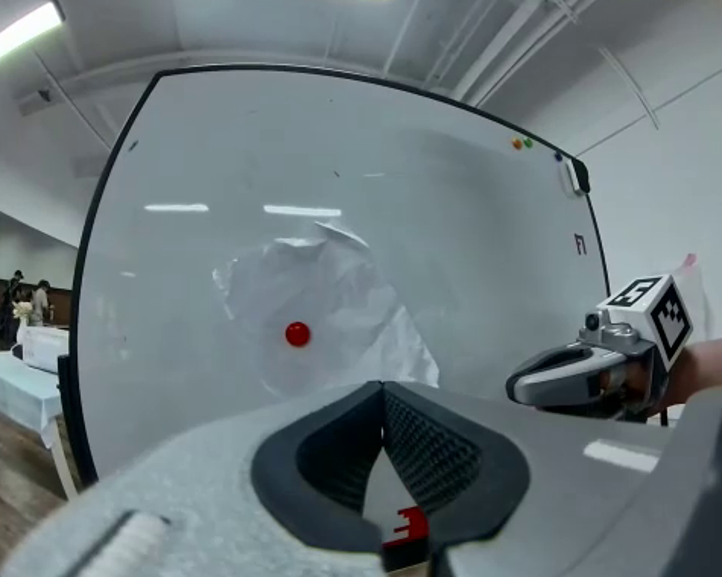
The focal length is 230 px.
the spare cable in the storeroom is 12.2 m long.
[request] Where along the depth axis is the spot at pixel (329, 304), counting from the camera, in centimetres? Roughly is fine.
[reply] 31
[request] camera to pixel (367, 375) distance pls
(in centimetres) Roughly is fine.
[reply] 29
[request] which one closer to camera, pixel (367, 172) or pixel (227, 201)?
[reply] pixel (227, 201)
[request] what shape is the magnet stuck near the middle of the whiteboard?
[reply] it's round.
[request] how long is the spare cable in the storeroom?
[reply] the spare cable is 12.2 m long.
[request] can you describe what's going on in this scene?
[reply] a gripper is facing a big whiteboard that has a crumpled, see-through sheet held on it. another hand-held gripper with black and white square markers is on the right. there are a table and a couple of people off in the background on the left.
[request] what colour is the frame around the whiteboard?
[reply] black
